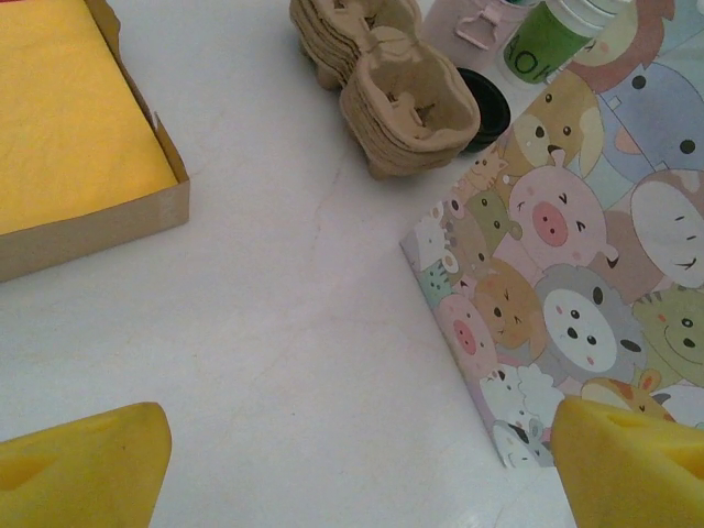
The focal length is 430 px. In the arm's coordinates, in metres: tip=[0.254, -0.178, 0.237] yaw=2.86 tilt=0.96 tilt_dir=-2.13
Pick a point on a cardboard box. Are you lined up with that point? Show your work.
Cardboard box: pixel (30, 250)
Where the gripper would land if lowered vertically: (233, 460)
Gap right in the image ≈ -0.136 m
Gap up in the image ≈ 0.110 m
Image right, in the arm's axes = (cos(yaw), sin(yaw)) = (cos(2.86), sin(2.86)) = (-0.961, 0.278)
Image up, in the arm's axes = (-sin(yaw), cos(yaw)) = (-0.278, -0.961)
Move = gap right × image right + gap up × image up = -0.136 × (-0.961, 0.278) + 0.110 × (-0.278, -0.961) = (0.100, -0.144) m
New position = tip + move = (0.254, -0.178) + (0.100, -0.144) = (0.354, -0.322) m
Distance to move = √(0.100² + (-0.144)²) = 0.175 m
Lined up (within 0.02 m)? 0.175 ≥ 0.02, so no
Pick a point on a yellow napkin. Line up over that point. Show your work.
Yellow napkin: pixel (81, 153)
Where the gripper would land if lowered vertically: (233, 460)
Gap right in the image ≈ -0.131 m
Gap up in the image ≈ 0.193 m
Image right, in the arm's axes = (cos(yaw), sin(yaw)) = (cos(2.86), sin(2.86)) = (-0.961, 0.278)
Image up, in the arm's axes = (-sin(yaw), cos(yaw)) = (-0.278, -0.961)
Move = gap right × image right + gap up × image up = -0.131 × (-0.961, 0.278) + 0.193 × (-0.278, -0.961) = (0.072, -0.222) m
New position = tip + move = (0.254, -0.178) + (0.072, -0.222) = (0.326, -0.400) m
Distance to move = √(0.072² + (-0.222)²) = 0.233 m
Lined up before the move (within 0.02 m)? 0.233 ≥ 0.02, so no
